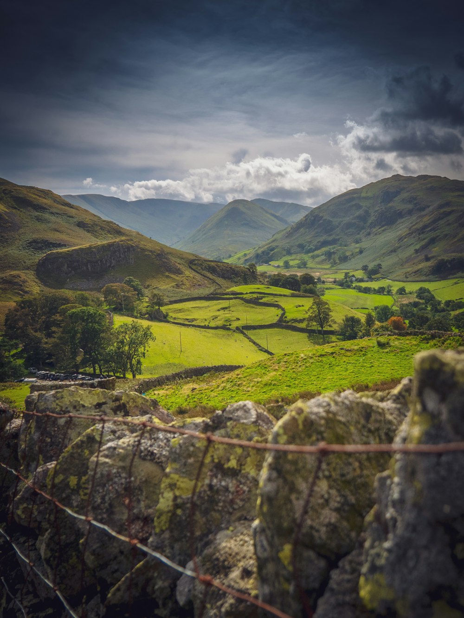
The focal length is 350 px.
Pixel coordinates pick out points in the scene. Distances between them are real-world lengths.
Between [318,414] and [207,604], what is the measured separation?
3794 millimetres

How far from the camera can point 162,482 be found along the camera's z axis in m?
7.70

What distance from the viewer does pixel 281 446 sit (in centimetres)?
521

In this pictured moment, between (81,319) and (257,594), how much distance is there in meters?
75.0

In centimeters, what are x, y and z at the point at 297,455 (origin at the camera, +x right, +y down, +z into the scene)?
(102, 228, 540)

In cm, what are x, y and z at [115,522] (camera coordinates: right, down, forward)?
(-275, 504, 821)

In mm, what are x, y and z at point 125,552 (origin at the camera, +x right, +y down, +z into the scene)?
(-2469, 5618, 8039)

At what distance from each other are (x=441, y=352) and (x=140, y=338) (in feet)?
226

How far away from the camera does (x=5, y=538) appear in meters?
10.6

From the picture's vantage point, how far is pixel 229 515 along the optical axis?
720 cm

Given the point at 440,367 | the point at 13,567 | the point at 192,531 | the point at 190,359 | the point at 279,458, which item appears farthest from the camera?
the point at 190,359

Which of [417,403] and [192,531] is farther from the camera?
[192,531]

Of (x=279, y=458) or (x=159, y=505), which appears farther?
(x=159, y=505)

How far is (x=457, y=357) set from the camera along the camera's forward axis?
4.10 meters

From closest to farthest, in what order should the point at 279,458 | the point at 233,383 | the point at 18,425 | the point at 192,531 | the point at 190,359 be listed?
the point at 279,458
the point at 192,531
the point at 18,425
the point at 233,383
the point at 190,359

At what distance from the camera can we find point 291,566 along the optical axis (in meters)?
4.90

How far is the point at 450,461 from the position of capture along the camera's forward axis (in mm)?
3893

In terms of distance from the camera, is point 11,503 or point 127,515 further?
point 11,503

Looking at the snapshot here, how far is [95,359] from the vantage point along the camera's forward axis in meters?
69.8

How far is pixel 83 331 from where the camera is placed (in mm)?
70938

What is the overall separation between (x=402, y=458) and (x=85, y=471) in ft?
26.9

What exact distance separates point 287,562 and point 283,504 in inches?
28.5

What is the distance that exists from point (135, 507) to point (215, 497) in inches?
92.0
